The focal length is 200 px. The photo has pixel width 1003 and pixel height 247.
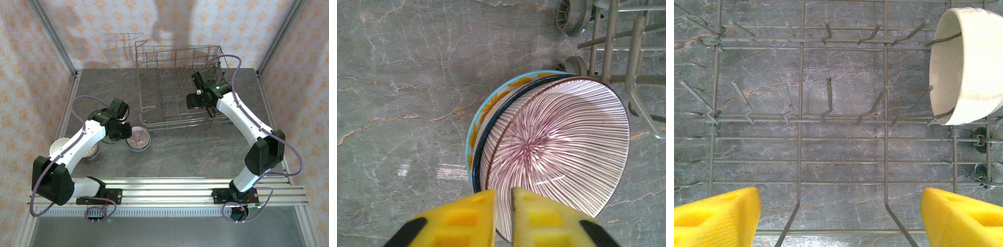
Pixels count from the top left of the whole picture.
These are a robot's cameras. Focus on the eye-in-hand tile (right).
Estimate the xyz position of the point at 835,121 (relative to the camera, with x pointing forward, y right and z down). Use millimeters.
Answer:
(250, -6, -1)

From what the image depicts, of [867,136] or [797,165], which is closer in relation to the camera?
[797,165]

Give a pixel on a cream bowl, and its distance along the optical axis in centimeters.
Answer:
(972,61), 15.5 centimeters

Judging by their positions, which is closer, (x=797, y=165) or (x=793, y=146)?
(x=797, y=165)

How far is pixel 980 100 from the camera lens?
0.544ft

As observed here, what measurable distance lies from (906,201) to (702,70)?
0.347 metres

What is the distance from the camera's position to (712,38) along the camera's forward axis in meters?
0.246

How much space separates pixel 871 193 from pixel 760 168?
16.0 centimetres

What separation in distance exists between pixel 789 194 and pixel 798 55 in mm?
200

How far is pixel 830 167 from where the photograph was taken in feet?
0.927

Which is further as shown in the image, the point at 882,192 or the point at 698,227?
the point at 882,192

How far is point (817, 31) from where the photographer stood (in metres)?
0.296

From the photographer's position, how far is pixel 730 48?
0.862 feet

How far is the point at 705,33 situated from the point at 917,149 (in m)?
0.351

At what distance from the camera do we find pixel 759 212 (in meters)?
0.095

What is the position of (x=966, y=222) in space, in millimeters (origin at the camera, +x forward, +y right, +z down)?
(63, 40, 32)

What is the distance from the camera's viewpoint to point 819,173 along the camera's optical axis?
11.09 inches

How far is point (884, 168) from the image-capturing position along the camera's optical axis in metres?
0.251
